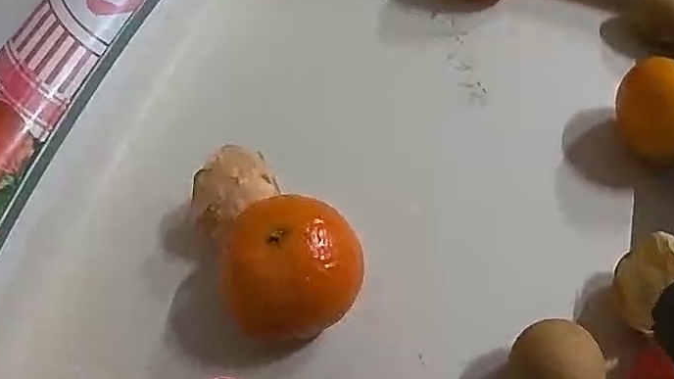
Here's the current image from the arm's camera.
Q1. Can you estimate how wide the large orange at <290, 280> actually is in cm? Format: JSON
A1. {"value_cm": 3.8}

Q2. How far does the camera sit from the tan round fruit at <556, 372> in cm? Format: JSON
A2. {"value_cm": 14.4}

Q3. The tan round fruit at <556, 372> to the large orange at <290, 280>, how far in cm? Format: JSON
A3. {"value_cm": 7.1}

